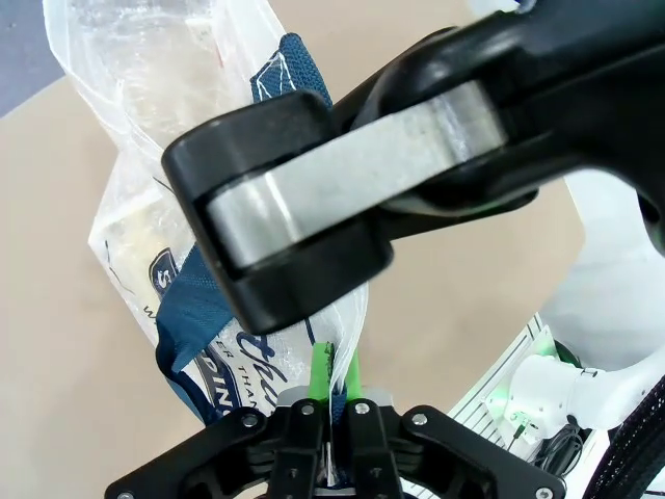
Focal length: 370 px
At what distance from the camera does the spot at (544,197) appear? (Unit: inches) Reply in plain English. The spot at (544,197) appears at a camera distance of 23.0 inches.
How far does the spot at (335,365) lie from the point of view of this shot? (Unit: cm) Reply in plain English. The spot at (335,365) is at a depth of 12.8 centimetres.
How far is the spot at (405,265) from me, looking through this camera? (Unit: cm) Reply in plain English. Seen from the camera, the spot at (405,265) lies at a depth of 45.5 centimetres.
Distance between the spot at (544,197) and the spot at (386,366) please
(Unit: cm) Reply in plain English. A string stretched from the spot at (544,197) to the spot at (386,366) would measure 41.7 centimetres.
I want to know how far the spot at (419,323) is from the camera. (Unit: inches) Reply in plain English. From the viewpoint of this photo, the spot at (419,323) is 18.2 inches away.
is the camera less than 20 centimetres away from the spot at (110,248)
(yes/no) no
